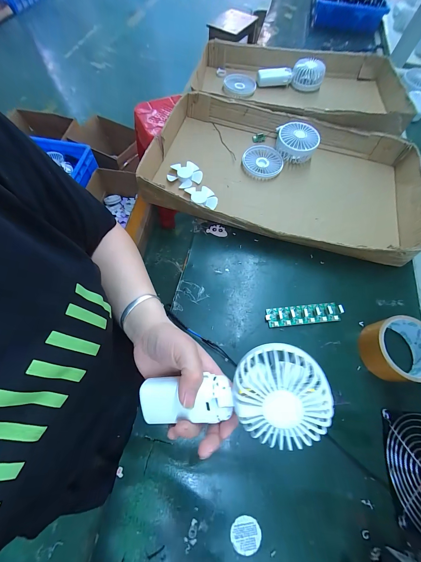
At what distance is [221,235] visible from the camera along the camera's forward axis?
429 millimetres

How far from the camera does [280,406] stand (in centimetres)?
19.3

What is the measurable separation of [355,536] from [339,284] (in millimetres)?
321

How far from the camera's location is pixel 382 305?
1.231 feet

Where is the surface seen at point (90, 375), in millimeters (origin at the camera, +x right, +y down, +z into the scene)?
(-121, 95, 225)

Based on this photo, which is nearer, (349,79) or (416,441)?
(416,441)

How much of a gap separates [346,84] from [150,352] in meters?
0.90

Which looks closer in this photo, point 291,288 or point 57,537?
point 291,288

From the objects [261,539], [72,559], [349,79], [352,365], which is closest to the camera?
[261,539]

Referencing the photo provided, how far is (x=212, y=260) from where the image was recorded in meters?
0.40

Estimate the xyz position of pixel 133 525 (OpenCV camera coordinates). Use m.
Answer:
(-0.089, 0.282, 0.258)

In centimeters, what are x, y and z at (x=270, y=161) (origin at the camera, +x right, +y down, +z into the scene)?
(13.4, -26.9, 50.2)

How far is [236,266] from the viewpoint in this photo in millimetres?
400

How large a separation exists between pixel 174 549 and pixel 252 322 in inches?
11.03

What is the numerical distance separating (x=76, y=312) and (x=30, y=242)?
0.232ft

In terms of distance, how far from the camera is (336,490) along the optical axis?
27.3 cm

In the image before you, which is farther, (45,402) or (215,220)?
(215,220)

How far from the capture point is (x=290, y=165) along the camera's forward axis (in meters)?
0.51

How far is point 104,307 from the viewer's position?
250 millimetres

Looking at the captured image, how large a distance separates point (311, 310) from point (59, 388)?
34.4cm

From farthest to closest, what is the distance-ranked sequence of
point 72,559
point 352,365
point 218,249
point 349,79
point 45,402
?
1. point 72,559
2. point 349,79
3. point 218,249
4. point 352,365
5. point 45,402

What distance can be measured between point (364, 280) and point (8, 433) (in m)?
0.50

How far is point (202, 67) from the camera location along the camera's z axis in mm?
651
